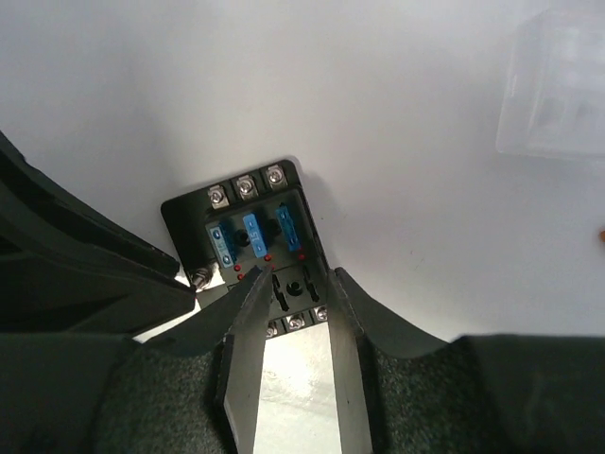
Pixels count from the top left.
Query: Is point [478, 92] more remote from the camera than point [484, 394]? Return a boolean.
Result: true
Query: For this image, determine the depth of point [582, 302]. Measure in inches. No need to be exact.
Result: 8
Query: what is distance of point [280, 232] to the camera
Measure in inches. No need to be exact.
Result: 7
Query: What depth would a depth sensor at the camera report for point [407, 62] (inches)? No need to be exact.
Result: 7
